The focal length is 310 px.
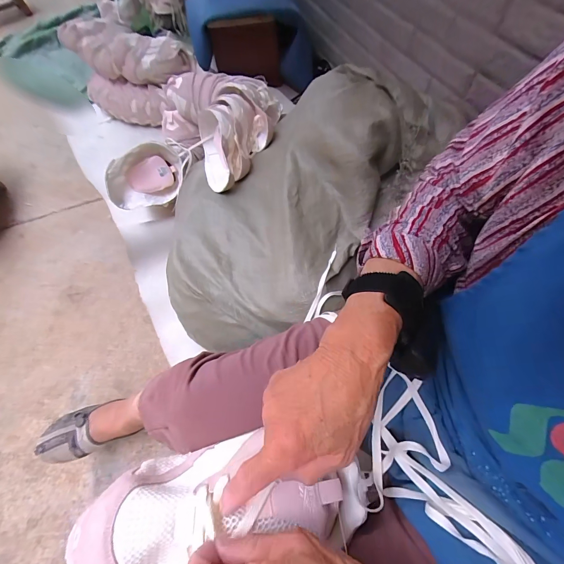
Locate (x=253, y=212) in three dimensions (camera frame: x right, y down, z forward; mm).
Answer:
(-64, -156, 693)

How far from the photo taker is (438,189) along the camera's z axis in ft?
0.912

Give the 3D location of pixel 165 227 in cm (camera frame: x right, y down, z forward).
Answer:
(-32.3, -15.2, 85.5)

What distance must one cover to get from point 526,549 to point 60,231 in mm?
1222

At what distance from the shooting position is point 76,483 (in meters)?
0.623

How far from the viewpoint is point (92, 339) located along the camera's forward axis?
788 millimetres

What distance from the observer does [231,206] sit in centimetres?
72.3

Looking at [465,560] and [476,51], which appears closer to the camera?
[465,560]

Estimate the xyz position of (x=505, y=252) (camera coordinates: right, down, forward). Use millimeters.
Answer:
(179, -24, 247)

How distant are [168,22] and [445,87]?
1.828 meters

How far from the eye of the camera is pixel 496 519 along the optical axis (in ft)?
0.840

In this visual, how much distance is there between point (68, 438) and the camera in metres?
0.562

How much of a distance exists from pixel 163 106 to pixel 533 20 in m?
1.174

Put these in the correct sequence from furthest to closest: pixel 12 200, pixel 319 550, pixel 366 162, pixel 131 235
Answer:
pixel 12 200, pixel 131 235, pixel 366 162, pixel 319 550

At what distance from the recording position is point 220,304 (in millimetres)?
606

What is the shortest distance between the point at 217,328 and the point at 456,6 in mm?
911

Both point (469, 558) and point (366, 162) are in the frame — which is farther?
point (366, 162)

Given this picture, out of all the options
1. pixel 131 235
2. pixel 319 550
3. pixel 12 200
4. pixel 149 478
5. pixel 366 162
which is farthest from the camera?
pixel 12 200

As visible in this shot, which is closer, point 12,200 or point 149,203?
point 149,203

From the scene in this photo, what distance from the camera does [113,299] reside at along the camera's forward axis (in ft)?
2.793

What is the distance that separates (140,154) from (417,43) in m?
0.819

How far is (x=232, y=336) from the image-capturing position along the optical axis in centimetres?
62.3

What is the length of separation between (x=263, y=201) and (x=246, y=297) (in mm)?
242
